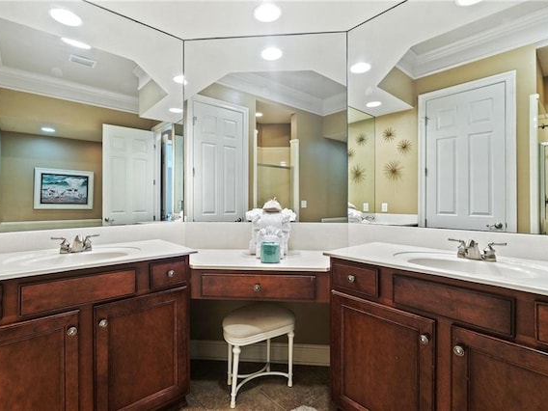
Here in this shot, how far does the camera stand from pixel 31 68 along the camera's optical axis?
1565mm

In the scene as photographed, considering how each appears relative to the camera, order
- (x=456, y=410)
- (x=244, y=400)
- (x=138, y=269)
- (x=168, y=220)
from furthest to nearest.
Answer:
(x=168, y=220) > (x=244, y=400) > (x=138, y=269) > (x=456, y=410)

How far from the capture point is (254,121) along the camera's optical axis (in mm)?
2109

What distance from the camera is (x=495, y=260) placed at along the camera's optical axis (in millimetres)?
1337

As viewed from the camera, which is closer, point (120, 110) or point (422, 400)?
point (422, 400)

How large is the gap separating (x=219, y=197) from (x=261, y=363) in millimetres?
1321

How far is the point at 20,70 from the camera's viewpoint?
1533mm

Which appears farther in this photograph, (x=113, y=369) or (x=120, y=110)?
(x=120, y=110)

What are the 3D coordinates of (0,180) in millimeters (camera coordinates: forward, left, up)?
(1458, 1511, 136)

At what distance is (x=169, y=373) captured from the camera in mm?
1500

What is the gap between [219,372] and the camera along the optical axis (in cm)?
197

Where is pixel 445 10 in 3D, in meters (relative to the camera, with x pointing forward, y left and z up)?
(1.61, -0.97, 1.11)

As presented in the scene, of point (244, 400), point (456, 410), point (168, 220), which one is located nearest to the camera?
point (456, 410)

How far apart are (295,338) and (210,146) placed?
5.31 feet

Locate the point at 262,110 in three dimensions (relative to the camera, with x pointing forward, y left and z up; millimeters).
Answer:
(2107, 90, 728)

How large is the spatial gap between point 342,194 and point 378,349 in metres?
1.04

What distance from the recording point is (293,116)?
211 centimetres

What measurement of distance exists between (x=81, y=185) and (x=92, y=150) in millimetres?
235

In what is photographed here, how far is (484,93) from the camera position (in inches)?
59.3

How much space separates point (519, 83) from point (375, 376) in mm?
1601

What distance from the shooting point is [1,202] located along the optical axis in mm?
1462

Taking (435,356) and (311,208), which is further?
(311,208)

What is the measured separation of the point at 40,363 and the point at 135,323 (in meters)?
0.38
